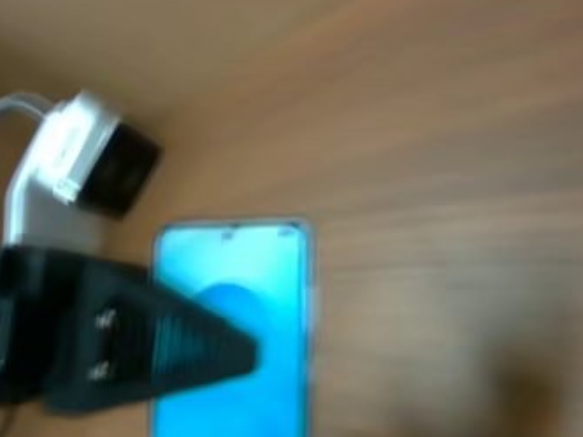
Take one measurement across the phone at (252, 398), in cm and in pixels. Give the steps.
Actual size ~ 6.1 cm
Endpoints: (164, 397), (308, 400)
Size in the image = sqrt((308 - 164)**2 + (400 - 397)**2) = 144 px
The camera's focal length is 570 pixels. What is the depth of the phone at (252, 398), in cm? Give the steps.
Depth = focal length * actual size / size in the image = 570 * 6.1 / 144 = 24.1 cm
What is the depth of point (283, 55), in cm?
59.7
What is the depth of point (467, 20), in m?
0.381
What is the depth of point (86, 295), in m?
0.220
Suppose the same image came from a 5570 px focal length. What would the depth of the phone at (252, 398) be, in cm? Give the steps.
Depth = focal length * actual size / size in the image = 5570 * 6.1 / 144 = 236.0 cm
